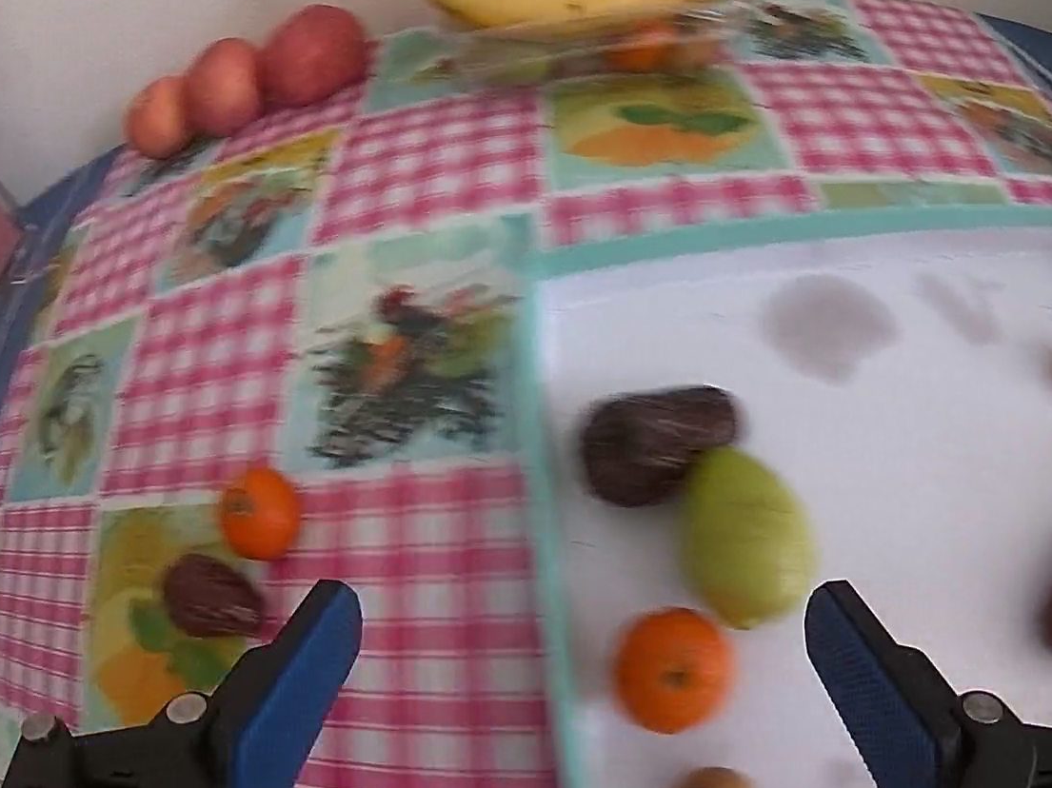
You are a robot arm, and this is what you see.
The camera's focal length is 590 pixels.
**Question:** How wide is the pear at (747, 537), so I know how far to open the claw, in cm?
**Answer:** The pear at (747, 537): about 4 cm.

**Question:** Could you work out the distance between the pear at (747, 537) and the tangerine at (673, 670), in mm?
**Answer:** roughly 40 mm

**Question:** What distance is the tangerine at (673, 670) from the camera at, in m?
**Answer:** I'd say 0.14 m.

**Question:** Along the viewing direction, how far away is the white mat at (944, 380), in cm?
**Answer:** 19 cm, roughly.

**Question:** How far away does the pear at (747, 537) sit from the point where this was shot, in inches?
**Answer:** Looks like 6 in.

